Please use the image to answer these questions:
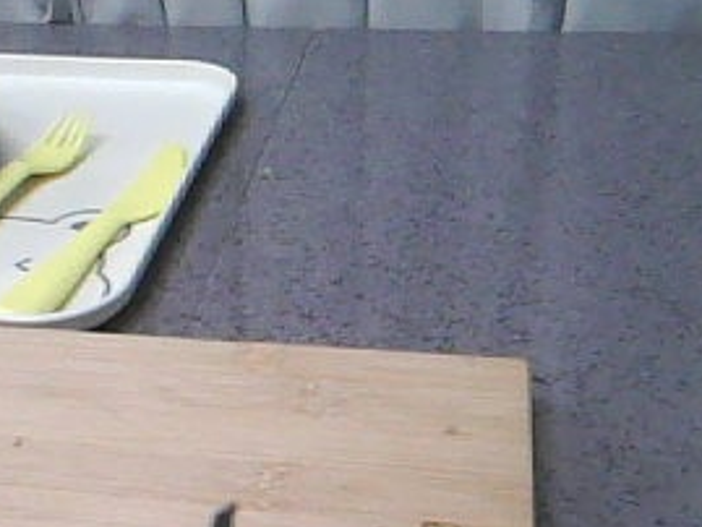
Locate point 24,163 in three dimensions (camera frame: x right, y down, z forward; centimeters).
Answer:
(-14.6, -4.6, 56.6)

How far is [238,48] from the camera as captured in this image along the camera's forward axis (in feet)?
2.41

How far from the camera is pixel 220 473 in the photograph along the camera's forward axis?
1.186ft

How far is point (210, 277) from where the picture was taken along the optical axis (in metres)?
0.50

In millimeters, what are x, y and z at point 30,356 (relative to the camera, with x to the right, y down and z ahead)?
(-105, 30, 413)

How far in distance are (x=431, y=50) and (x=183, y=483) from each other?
1.386 feet

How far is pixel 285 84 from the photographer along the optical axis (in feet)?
2.23

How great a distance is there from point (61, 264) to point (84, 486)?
0.15 metres

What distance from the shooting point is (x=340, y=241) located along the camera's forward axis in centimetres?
52.6

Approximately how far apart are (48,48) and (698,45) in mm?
359

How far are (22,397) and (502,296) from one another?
187 mm

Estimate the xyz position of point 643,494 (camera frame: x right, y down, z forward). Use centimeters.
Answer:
(8.3, 6.7, 38.6)

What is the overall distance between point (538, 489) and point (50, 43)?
0.47 metres

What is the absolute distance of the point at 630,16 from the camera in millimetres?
745

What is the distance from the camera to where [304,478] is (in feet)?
1.18

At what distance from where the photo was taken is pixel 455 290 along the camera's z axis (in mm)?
490

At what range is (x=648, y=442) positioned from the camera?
0.41 meters

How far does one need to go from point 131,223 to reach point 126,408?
15.1cm
